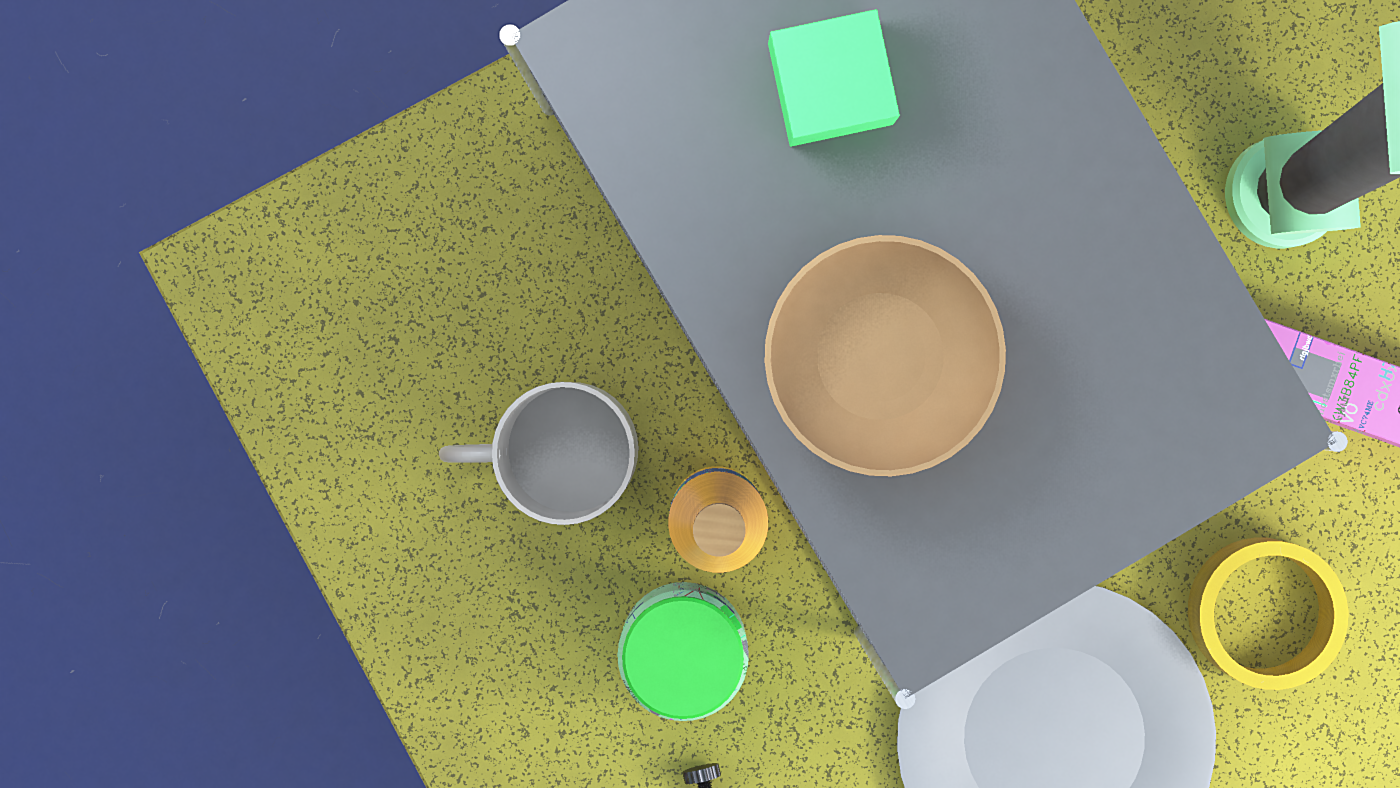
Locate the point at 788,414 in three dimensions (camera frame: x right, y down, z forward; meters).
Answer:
(0.044, 0.010, 1.506)

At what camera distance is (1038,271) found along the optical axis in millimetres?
1546

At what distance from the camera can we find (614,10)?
154.6 cm

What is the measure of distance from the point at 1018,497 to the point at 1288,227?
1.244 ft

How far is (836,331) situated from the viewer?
1.54 metres

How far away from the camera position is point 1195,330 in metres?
1.55

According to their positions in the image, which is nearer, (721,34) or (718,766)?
(721,34)

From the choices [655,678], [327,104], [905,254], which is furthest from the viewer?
[327,104]

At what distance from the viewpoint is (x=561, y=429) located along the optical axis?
1954mm

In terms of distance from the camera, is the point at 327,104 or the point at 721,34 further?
the point at 327,104

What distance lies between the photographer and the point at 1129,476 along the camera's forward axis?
1.55 meters

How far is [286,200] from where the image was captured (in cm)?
195.7

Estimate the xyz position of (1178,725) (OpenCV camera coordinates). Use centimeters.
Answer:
(30.7, 21.3, 194.7)

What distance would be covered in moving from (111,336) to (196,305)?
2.341 ft

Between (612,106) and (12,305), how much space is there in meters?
1.23

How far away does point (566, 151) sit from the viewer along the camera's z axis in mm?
1957

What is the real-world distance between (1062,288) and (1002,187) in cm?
6.0
